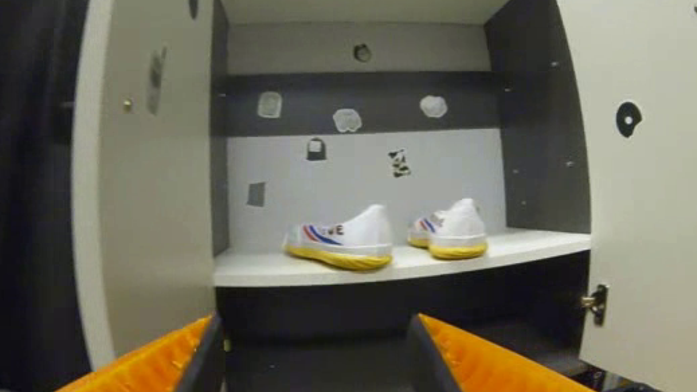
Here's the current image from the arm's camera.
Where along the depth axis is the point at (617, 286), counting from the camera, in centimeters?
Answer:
40.9cm
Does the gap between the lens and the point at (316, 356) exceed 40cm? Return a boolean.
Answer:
true
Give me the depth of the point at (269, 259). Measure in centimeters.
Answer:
53.9cm
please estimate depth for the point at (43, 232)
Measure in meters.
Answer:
0.684m
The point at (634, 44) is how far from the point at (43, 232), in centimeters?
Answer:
98.4cm
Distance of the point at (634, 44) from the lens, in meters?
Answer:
0.351m
